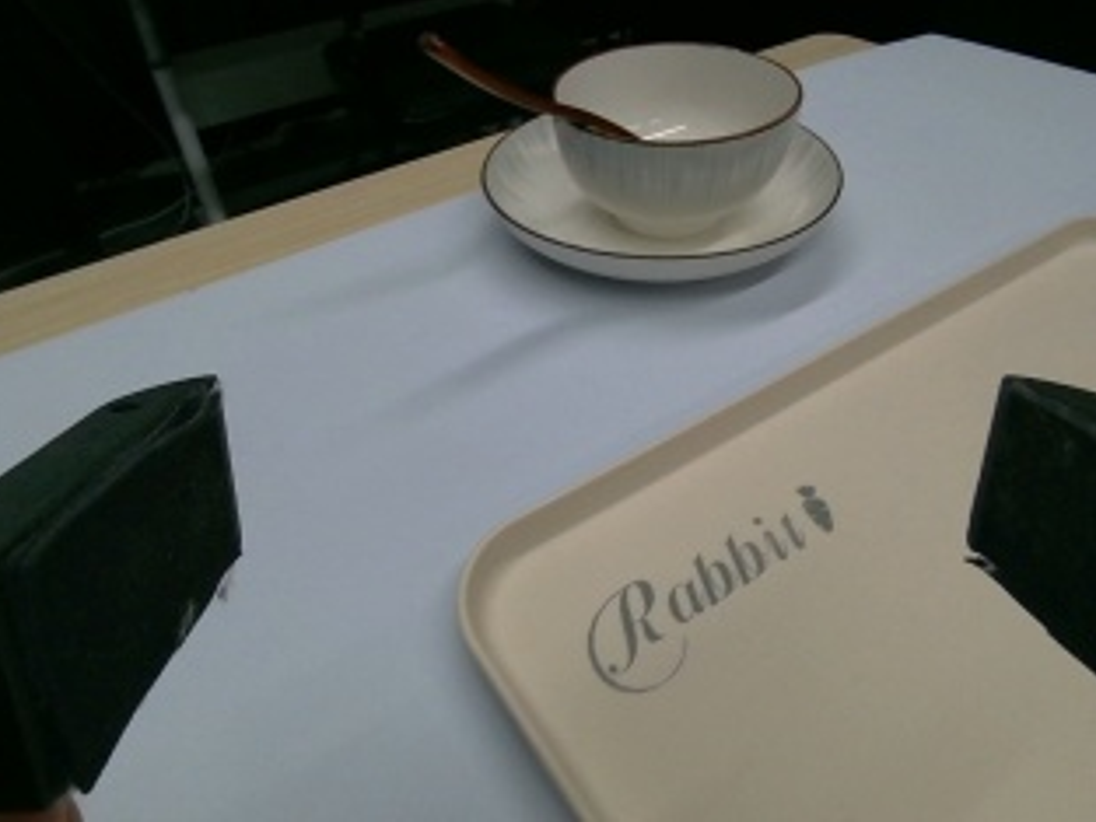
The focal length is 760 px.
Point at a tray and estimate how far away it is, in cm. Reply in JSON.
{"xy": [821, 680], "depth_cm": 21.6}
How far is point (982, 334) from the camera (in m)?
0.324
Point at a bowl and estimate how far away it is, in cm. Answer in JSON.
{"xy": [705, 99], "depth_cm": 39.1}
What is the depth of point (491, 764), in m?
0.205
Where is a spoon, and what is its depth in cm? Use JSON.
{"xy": [519, 96], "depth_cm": 30.3}
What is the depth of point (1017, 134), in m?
0.468
